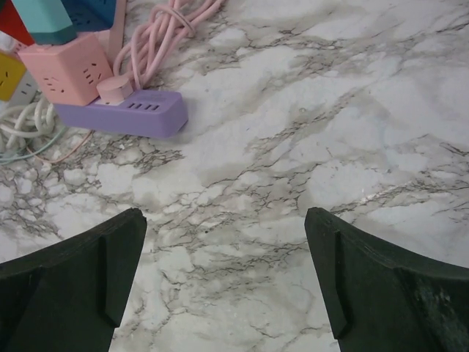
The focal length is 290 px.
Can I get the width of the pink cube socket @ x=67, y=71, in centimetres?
about 8.0cm
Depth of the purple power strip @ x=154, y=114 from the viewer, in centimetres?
about 29.2cm
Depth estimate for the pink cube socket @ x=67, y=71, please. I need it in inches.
about 11.4in
